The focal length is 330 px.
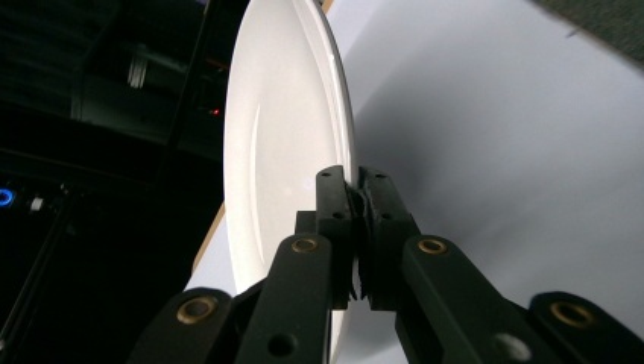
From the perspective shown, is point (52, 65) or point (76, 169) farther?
point (52, 65)

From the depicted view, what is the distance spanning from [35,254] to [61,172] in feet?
1.084

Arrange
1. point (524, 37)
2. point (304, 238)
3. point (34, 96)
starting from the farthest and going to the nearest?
point (34, 96), point (524, 37), point (304, 238)

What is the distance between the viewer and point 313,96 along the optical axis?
0.575 ft

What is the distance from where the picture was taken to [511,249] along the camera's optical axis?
0.120 m

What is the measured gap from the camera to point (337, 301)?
8.1 cm

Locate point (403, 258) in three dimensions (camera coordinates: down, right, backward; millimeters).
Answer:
(16, 17, -70)

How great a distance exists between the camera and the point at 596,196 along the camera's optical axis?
10.2cm

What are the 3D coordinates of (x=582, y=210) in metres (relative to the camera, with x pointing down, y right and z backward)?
(0.009, 0.083, -0.104)

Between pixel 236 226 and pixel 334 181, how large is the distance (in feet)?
0.562

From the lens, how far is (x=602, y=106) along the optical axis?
0.351 feet

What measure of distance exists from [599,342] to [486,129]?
0.363 feet

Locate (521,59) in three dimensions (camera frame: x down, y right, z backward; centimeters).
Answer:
(-5.1, 8.4, -13.7)

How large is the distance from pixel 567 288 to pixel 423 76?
0.420 ft

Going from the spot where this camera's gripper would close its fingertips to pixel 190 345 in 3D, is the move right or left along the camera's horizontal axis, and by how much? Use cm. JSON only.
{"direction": "left", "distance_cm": 2.8}

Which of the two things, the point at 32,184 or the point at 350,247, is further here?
the point at 32,184

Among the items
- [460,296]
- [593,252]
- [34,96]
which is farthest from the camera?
[34,96]

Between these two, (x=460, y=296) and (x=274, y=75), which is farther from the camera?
(x=274, y=75)

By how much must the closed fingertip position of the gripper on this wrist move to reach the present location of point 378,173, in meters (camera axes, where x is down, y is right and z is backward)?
(-0.009, 0.009, 0.011)

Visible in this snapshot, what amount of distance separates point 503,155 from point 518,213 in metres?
0.025

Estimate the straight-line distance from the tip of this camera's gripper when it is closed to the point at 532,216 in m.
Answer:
0.067

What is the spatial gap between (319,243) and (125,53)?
2.223 m

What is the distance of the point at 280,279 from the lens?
61 mm

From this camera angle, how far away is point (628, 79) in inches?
4.07

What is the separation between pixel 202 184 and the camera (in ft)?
4.855

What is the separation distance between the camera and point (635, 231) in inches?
3.62

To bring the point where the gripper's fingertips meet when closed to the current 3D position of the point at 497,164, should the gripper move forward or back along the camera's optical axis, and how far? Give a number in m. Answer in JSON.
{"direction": "forward", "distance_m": 0.022}
